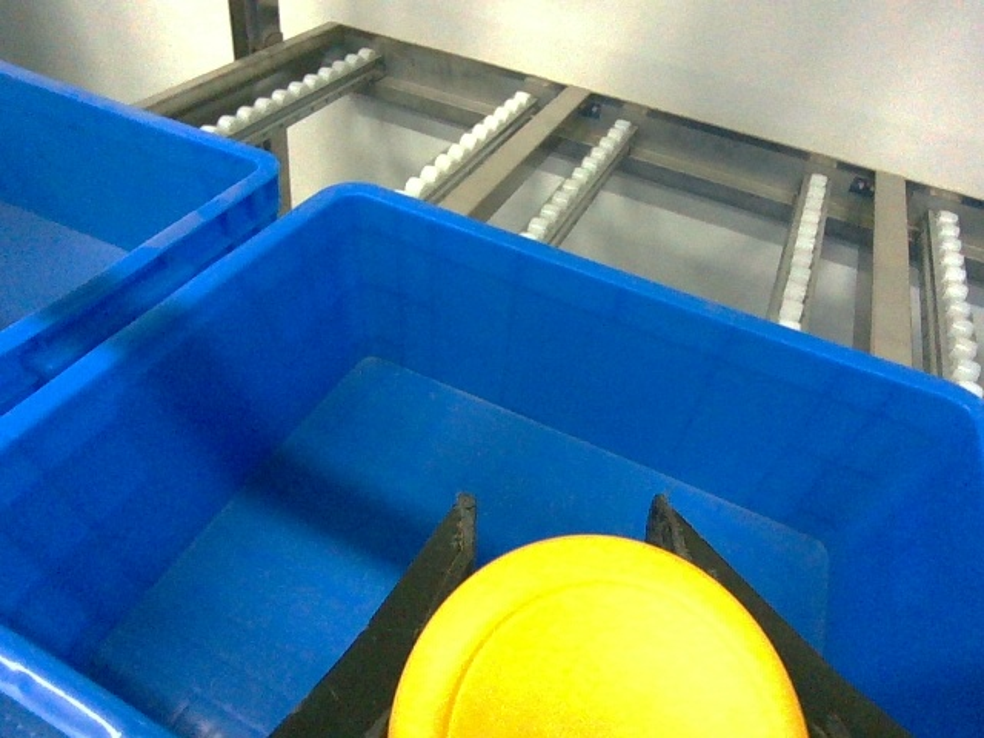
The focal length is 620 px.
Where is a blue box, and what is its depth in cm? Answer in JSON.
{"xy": [615, 294], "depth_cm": 37.4}
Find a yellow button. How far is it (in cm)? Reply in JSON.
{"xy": [600, 654], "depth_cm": 6.0}
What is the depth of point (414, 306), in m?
0.458
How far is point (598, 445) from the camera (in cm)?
47.3
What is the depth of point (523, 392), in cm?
47.1
